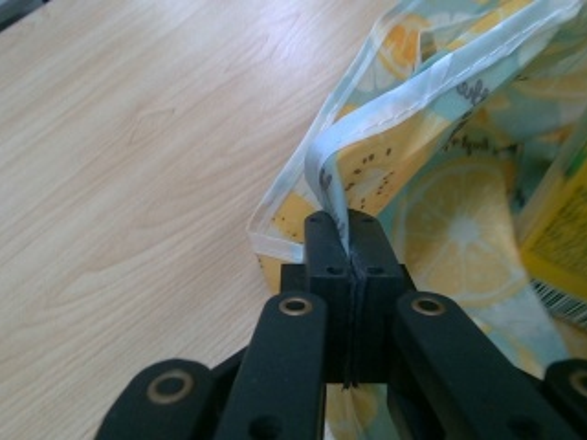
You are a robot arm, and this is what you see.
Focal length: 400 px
Operator: As seen in the photo, which lies farther from the camera: the surface at 250,175 or the surface at 571,237? Reply in plain English.
Robot: The surface at 250,175 is further.
Operator: Does the bag near 454,219 sit beyond the 0.067 m mark from the camera? (yes/no)
Robot: yes
Operator: Is the surface at 263,132 at less than 0.4 m from the camera? (yes/no)
Robot: yes
Operator: Please verify whether the lens is less than 0.05 m from the surface at 307,345. (yes/no)
Robot: no
Operator: Checking: how far is the surface at 107,367 from my camera right now? Reply in plain English.
Robot: Its depth is about 0.161 m.
Operator: Which has more distance from the camera: the surface at 19,235 or the surface at 77,356? Reply in plain English.
Robot: The surface at 19,235 is the farther one.
